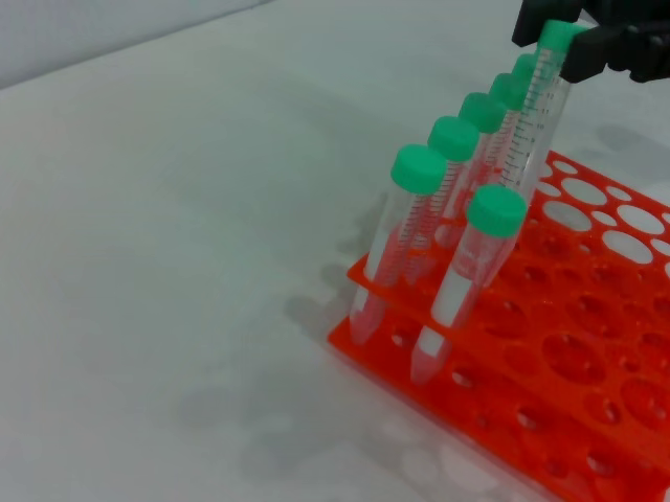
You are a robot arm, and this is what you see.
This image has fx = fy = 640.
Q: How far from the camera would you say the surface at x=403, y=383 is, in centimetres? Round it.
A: approximately 30 centimetres
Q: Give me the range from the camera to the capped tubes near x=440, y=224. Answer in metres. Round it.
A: approximately 0.33 metres
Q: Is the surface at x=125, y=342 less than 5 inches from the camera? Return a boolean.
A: false
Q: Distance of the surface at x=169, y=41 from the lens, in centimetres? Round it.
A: approximately 53 centimetres
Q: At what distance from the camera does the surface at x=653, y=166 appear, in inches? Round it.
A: approximately 22 inches
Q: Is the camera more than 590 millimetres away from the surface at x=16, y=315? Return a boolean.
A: false
